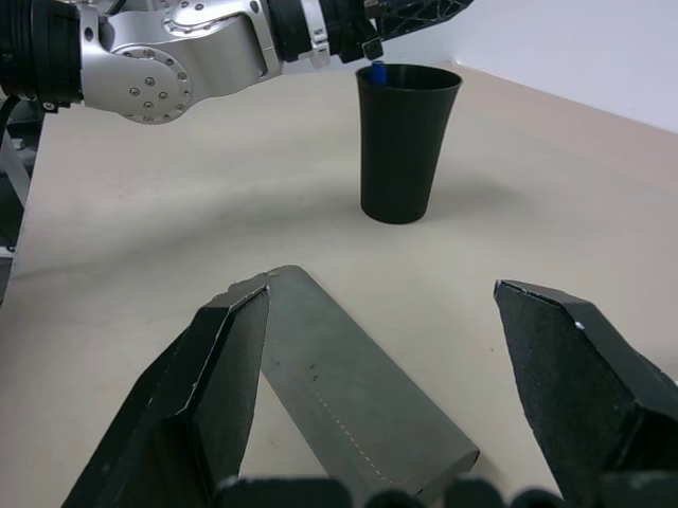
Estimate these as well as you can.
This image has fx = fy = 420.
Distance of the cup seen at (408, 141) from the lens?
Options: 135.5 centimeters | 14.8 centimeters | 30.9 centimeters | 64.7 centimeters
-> 30.9 centimeters
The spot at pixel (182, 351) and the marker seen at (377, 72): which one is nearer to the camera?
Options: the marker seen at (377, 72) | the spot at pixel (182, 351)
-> the spot at pixel (182, 351)
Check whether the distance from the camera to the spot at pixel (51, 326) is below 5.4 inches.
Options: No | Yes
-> No
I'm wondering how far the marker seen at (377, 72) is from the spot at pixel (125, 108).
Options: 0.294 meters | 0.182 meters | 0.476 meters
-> 0.182 meters
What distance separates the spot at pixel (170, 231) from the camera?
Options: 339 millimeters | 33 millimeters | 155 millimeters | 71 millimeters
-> 339 millimeters
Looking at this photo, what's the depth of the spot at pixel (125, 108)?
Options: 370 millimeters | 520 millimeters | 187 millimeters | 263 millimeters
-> 263 millimeters
